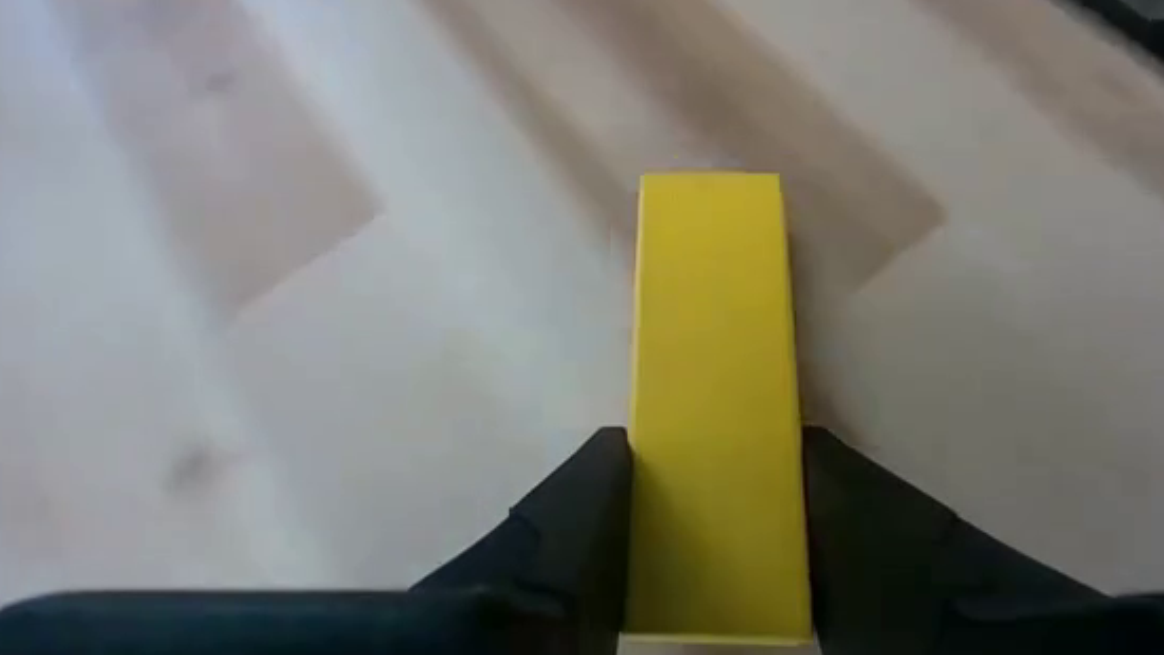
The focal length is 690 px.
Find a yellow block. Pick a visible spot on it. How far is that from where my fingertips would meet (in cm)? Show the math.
Where the fingertips would meet: pixel (713, 463), depth ≈ 11.0 cm
Yellow block: pixel (710, 379), depth ≈ 10.2 cm
Ahead = object depth - fingertip depth = 10.2 - 11.0 = -0.8 cm
Right of the fingertips ≈ -0.1 cm
Down from the fingertips ≈ -1.4 cm
Total distance = √(ahead² + right² + down²) = √((-0.8)² + (-0.1)² + (-1.4)²) = 1.6 cm
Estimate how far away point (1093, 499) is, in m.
0.11
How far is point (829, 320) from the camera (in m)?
0.12
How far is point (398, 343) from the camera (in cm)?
12.9
